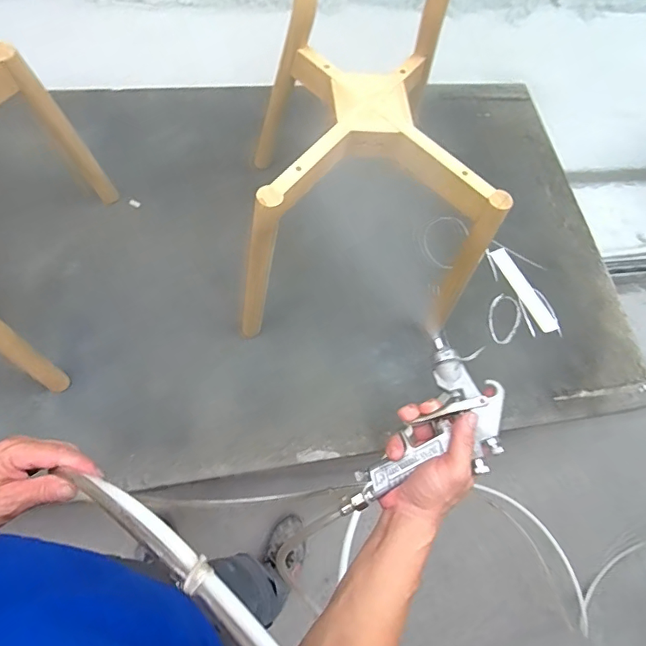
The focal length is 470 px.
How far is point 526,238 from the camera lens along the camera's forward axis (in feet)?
4.07

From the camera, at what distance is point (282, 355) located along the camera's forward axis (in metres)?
1.02

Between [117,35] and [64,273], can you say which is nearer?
[64,273]

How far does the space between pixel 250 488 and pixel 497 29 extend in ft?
7.10

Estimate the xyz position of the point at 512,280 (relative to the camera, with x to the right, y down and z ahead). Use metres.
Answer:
(0.473, -0.106, 1.171)

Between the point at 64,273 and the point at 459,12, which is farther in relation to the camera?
the point at 459,12

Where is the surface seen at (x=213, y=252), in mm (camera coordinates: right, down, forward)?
(-245, -158, 1055)

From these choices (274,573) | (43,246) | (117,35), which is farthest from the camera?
(117,35)

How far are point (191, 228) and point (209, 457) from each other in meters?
0.52

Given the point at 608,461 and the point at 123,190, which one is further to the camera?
the point at 608,461

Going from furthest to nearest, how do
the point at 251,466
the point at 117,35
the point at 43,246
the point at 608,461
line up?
1. the point at 117,35
2. the point at 608,461
3. the point at 43,246
4. the point at 251,466

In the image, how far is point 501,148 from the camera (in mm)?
1355

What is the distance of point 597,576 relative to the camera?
125.8cm

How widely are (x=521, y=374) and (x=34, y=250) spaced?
1133 mm

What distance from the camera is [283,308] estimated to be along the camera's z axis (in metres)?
1.03

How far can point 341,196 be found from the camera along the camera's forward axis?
0.97 meters

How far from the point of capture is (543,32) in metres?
2.13

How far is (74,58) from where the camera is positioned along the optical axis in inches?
78.10

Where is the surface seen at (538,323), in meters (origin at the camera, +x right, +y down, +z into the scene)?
(0.517, 0.002, 1.128)

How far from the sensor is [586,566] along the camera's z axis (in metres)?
1.26

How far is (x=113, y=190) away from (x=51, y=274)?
0.25m

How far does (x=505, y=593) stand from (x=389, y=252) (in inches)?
37.69

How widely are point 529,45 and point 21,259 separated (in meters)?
2.21
